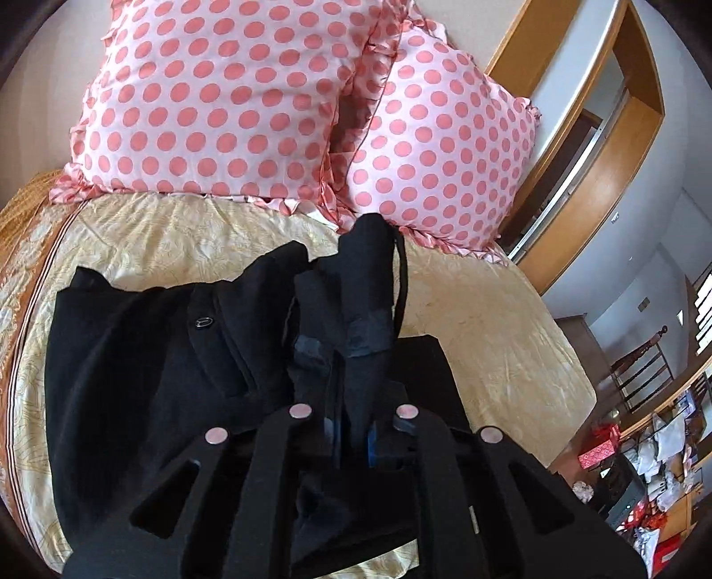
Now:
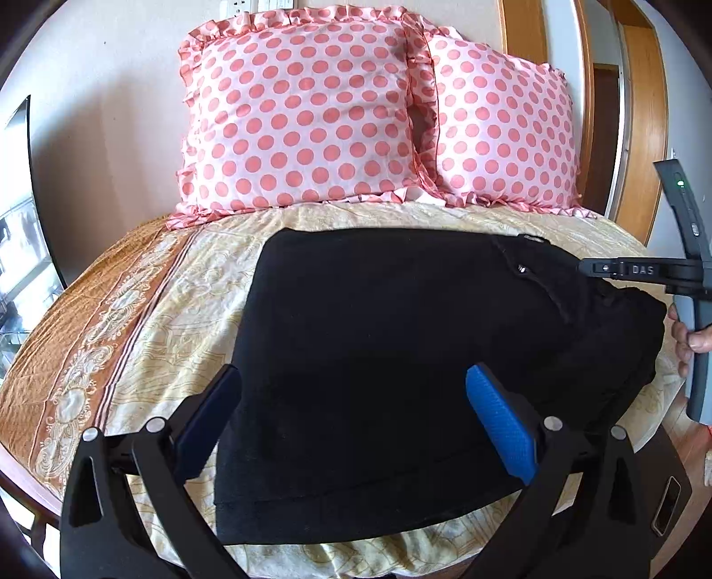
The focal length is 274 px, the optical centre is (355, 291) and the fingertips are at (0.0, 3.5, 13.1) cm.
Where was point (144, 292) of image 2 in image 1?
[16, 315]
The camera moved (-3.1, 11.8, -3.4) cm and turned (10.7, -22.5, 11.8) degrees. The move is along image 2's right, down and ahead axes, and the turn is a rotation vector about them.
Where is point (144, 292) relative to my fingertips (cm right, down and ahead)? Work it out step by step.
In image 1: (16, 315)
Lens distortion: too large to triangulate
Depth ≈ 24.2 cm
Right of the camera ≈ -23.9 cm
Down from the camera ≈ 0.2 cm
Offset = (right, down, depth) − fingertips = (-23.9, 0.2, 24.2) − (0.0, 3.5, 13.1) = (-23.9, -3.3, 11.1) cm
Between the fingers? no
